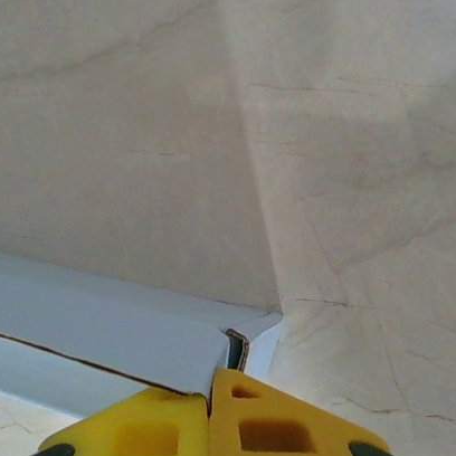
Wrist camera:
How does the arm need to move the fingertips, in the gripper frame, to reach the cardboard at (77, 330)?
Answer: 3.1 centimeters to the left, 0.6 centimeters up and 1.5 centimeters forward in the hand's frame.
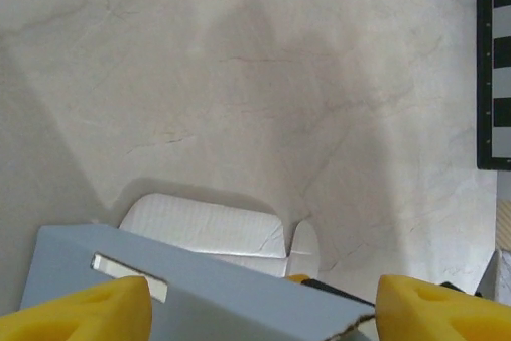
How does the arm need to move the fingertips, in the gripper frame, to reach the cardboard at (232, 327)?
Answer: 0.7 centimeters to the left, 0.9 centimeters down and 0.1 centimeters back in the hand's frame.
